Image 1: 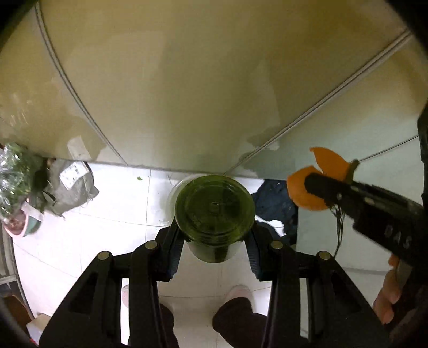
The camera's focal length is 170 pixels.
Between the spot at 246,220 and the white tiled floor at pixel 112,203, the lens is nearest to the spot at 246,220.
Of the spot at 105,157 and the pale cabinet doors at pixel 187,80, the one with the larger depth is the spot at 105,157.
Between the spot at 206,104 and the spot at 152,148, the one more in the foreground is the spot at 206,104.
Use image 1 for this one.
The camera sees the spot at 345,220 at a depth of 0.367 metres.
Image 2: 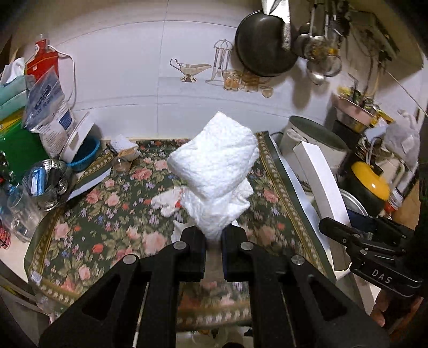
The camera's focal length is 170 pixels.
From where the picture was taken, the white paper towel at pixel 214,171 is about 0.089 metres away.
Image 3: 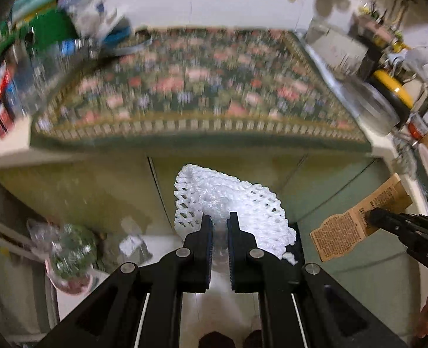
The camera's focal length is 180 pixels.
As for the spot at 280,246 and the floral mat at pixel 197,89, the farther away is the floral mat at pixel 197,89.
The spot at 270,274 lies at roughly 0.060 metres from the camera.
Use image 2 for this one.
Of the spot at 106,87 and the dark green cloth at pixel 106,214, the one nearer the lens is the dark green cloth at pixel 106,214.
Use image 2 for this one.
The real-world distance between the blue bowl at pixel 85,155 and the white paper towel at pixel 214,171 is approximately 0.539 metres.
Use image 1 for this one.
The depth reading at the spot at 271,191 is 0.626 metres.
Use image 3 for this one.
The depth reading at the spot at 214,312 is 0.658 metres.
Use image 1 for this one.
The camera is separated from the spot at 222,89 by 0.183 metres.
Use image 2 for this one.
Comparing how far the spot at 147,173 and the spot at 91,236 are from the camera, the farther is the spot at 147,173.
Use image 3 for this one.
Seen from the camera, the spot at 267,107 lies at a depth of 0.305 metres.
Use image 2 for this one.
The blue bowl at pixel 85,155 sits 0.417 metres from the camera.
